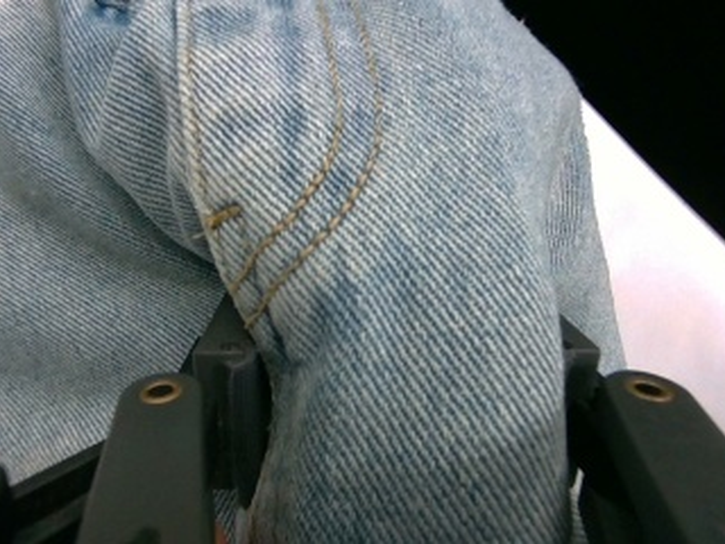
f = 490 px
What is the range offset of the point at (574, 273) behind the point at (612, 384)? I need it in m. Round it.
0.03 m
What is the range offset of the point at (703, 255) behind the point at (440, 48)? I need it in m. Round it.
0.32 m
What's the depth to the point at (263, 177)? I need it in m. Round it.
0.07 m
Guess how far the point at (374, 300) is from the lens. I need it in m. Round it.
0.07 m
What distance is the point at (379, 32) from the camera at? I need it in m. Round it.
0.08 m
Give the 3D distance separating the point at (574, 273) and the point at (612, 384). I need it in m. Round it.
0.04 m
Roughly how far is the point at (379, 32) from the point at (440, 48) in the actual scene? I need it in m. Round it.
0.01 m
